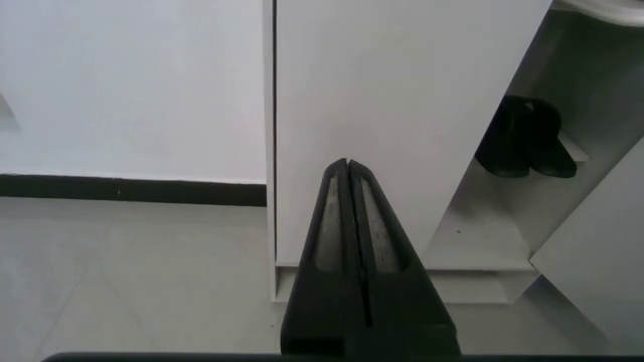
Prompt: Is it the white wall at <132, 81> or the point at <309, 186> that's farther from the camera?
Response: the white wall at <132, 81>

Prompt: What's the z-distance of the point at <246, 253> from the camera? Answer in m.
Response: 0.661 m

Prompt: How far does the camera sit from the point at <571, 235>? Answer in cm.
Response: 48.0 cm

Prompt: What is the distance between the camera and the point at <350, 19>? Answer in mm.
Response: 262 mm

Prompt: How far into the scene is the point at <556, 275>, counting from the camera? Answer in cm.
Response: 51.2 cm

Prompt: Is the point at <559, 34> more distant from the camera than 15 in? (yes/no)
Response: yes

